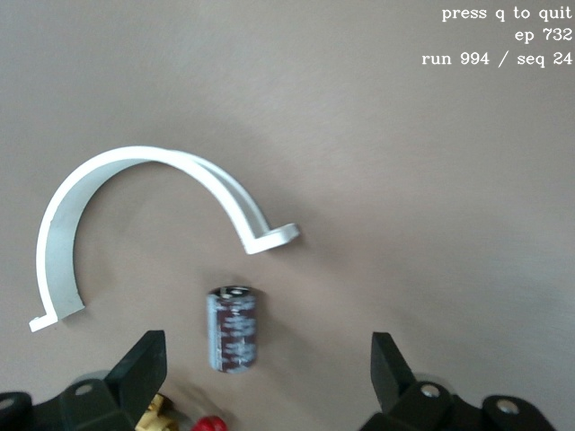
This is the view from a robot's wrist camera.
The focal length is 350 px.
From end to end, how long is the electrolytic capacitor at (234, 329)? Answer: 5.2 cm
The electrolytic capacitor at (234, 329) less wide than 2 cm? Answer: no
